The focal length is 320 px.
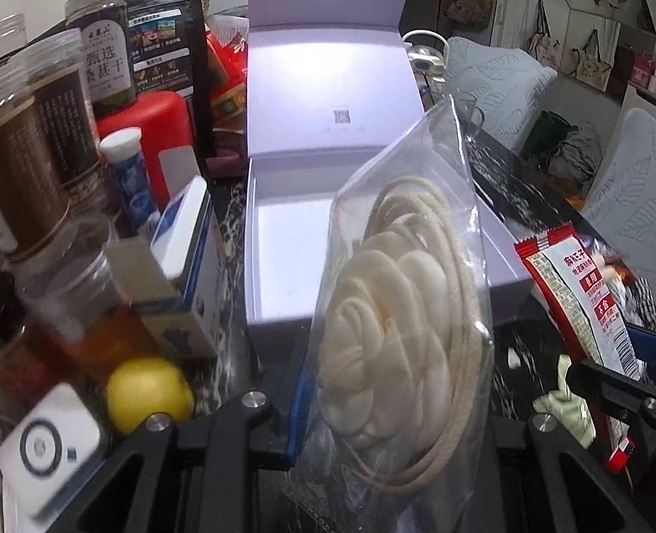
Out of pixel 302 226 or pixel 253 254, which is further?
pixel 302 226

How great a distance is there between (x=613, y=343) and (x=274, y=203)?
0.351 m

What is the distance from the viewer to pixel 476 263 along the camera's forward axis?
62 millimetres

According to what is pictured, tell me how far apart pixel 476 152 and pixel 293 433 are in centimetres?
57.4

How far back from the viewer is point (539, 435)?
57mm

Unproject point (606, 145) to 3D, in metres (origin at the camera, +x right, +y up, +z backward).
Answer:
(1.783, 0.768, -1.361)

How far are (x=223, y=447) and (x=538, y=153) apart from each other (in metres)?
2.379

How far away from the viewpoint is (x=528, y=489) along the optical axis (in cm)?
4.9

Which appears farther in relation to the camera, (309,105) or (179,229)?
(309,105)

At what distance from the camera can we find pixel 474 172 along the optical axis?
1.482ft

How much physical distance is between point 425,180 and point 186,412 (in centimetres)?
19.0

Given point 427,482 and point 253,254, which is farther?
point 253,254

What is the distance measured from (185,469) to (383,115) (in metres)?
0.394

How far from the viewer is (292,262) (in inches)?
11.76

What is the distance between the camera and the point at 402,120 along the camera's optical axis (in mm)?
363

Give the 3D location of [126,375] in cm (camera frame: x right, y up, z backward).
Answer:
(-12.4, -6.8, -16.1)

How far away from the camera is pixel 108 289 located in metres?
0.157

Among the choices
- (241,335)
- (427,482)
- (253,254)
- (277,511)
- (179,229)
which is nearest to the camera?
(427,482)

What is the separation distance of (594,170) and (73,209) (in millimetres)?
2249

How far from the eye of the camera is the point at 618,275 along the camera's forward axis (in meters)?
0.245

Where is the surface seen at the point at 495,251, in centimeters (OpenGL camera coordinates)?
(15.7, 1.4, -27.1)

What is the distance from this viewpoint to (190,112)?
0.326 m

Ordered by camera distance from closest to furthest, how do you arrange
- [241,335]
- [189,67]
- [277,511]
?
[277,511], [241,335], [189,67]
